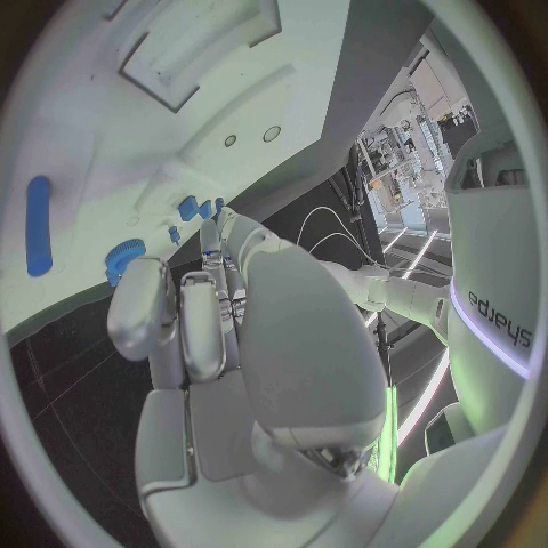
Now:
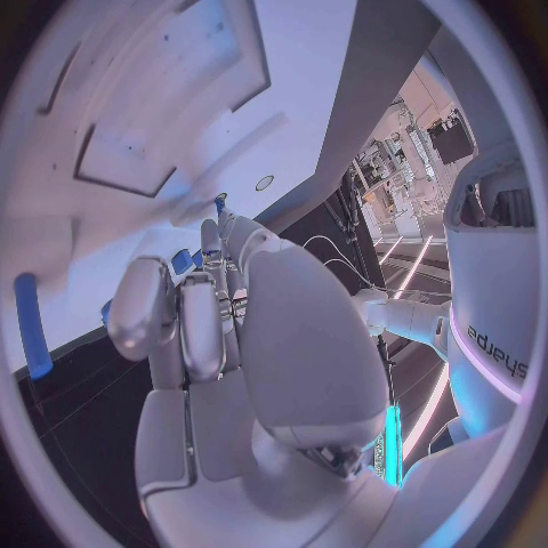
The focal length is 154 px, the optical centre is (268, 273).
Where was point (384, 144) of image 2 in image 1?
[393, 131]
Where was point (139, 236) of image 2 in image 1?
[151, 170]
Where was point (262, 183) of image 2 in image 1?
[269, 133]
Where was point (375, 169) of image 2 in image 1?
[383, 156]
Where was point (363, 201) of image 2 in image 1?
[369, 187]
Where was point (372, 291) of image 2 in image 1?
[374, 268]
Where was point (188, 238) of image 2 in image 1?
[197, 184]
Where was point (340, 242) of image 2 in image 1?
[344, 218]
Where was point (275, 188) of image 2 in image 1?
[282, 146]
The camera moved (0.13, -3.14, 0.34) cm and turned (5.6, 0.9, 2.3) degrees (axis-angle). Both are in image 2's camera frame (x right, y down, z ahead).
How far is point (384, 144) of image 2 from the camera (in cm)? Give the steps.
Match in image 1: (393, 131)
Lens distortion: too large to triangulate
Depth ≈ 211.9 cm
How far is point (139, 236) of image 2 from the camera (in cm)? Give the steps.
Match in image 1: (151, 170)
Lens distortion: too large to triangulate
Depth ≈ 9.4 cm
